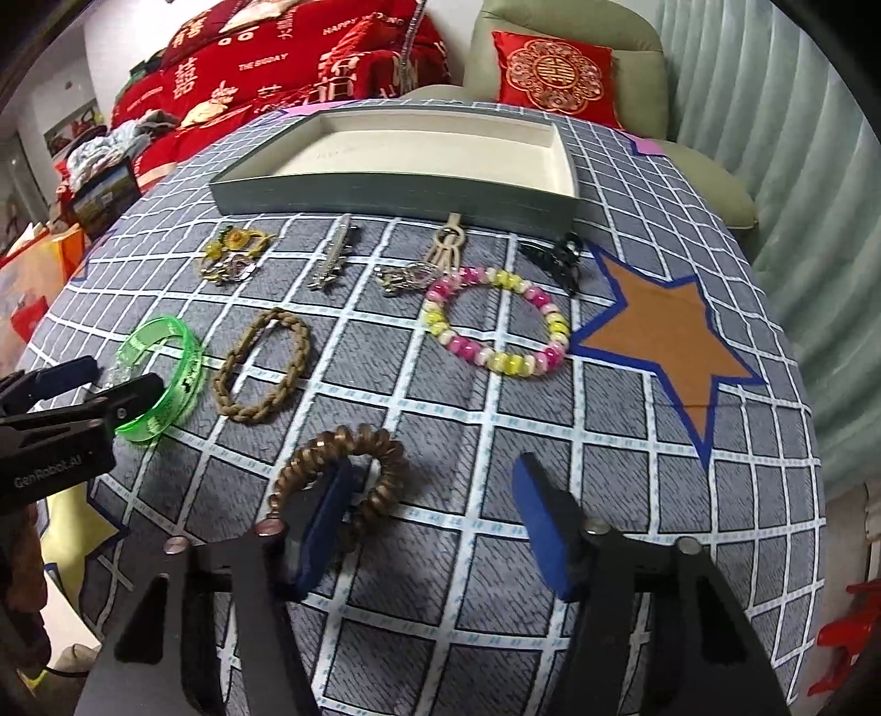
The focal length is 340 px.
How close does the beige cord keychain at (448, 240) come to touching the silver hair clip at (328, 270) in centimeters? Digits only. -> 5
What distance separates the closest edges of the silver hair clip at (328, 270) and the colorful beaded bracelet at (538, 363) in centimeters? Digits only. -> 5
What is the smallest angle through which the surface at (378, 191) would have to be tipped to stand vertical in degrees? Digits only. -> 2
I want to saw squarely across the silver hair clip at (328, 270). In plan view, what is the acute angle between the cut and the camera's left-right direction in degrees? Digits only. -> 4
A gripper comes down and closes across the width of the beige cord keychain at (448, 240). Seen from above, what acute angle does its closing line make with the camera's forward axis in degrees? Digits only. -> 80
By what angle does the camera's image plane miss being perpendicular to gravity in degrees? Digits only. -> 35
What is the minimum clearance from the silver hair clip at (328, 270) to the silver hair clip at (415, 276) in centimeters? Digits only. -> 2
